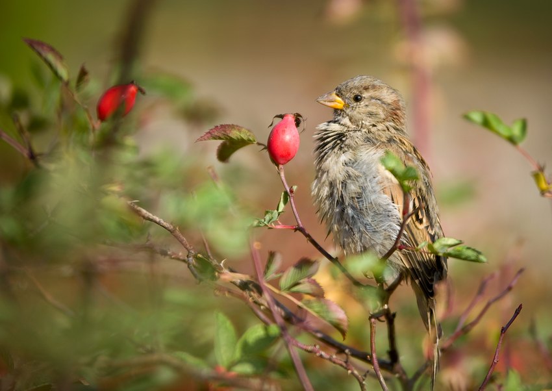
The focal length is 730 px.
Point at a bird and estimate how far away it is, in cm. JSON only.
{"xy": [376, 189], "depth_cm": 32.0}
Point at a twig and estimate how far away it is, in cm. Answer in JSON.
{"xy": [312, 238], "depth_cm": 25.4}
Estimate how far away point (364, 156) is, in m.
0.324
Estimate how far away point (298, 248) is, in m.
0.415
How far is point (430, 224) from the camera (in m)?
0.340
